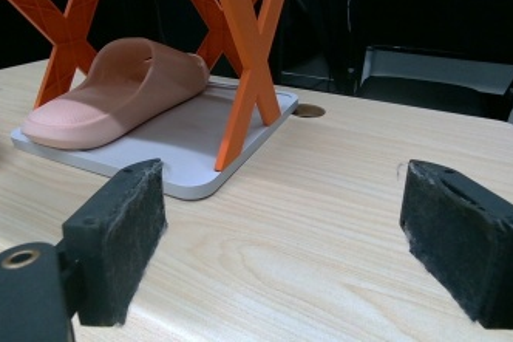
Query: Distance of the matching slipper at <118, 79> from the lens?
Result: Approximately 41.1 centimeters
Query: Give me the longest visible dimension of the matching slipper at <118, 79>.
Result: Approximately 19.6 centimeters
